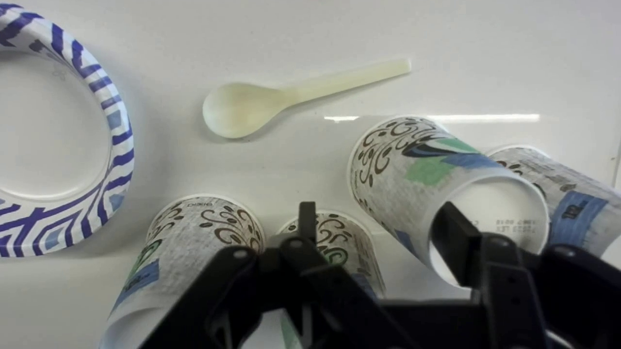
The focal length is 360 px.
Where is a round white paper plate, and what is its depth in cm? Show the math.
Pixel: (65, 132)
Opposite edges: (66, 33), (66, 246)
Apparent span = 246 - 33 = 213 px
Actual span: about 12.9 cm
Distance = focal length * actual span / apparent span = 360 * 12.9 / 213 = 21.8 cm
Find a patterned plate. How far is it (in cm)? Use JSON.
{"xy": [44, 226], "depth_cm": 23.3}
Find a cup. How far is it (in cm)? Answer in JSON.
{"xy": [204, 224], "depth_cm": 22.9}
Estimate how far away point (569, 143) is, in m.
0.281
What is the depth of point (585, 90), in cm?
27.0
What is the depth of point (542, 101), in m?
0.269
